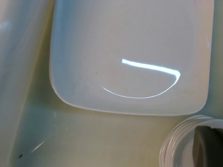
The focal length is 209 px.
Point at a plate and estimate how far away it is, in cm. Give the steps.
Pixel: (132, 58)
Opposite edges: (50, 55), (210, 58)
Size in the image = √((210 - 50)² + (58 - 55)²) = 160 px
Physical size ≈ 24.4 cm
Depth = focal length · physical size / size in the image = 209 · 24.4 / 160 = 31.9 cm
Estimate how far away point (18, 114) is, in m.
0.287
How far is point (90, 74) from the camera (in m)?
0.292
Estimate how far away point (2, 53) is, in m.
0.177
